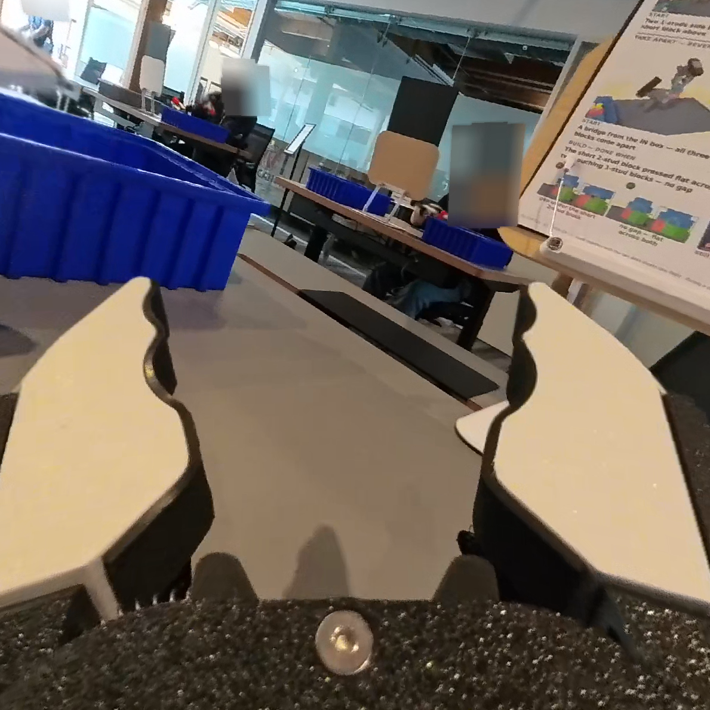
Relative to pixel (46, 202), how far back does pixel (679, 2) sit?
0.077 m
Which sits in front relative to the camera, pixel (83, 237) or pixel (694, 472)?
pixel (694, 472)
How much distance separates the camera from pixel (190, 550)?
0.075 m
